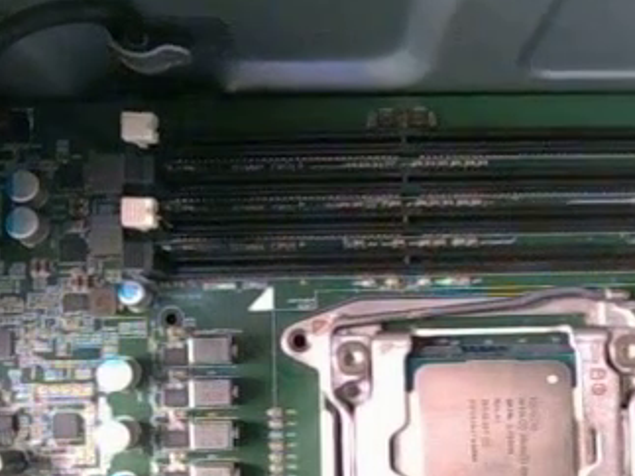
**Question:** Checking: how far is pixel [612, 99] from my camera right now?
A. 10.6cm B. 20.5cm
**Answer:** B

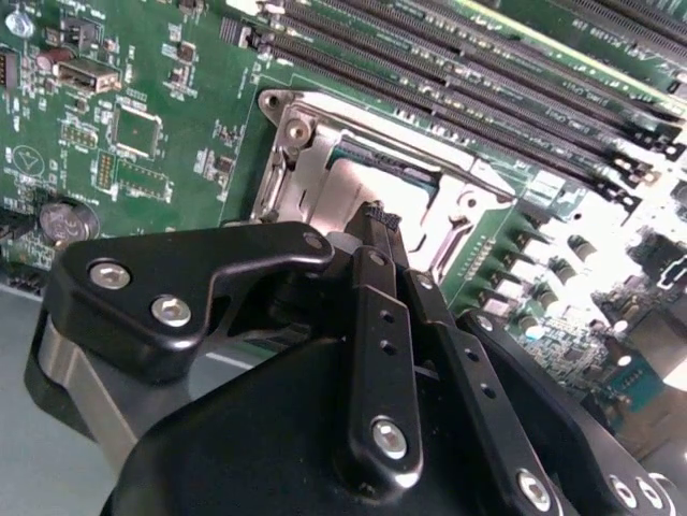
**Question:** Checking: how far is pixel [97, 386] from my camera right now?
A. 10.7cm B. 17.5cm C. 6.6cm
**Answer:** C

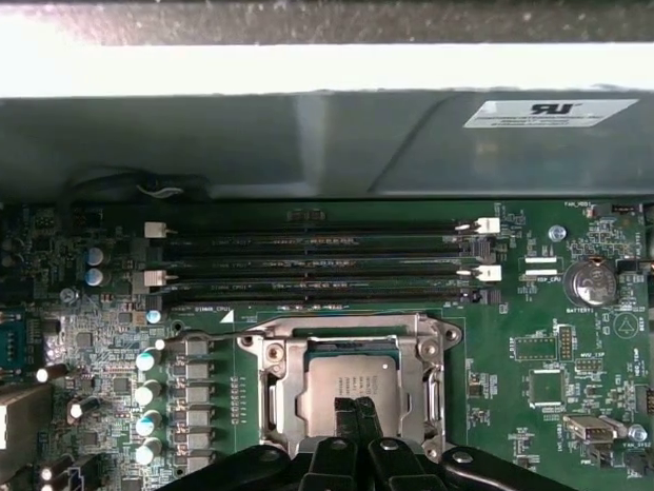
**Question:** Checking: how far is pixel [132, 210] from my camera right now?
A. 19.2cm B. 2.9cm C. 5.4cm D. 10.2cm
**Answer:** A

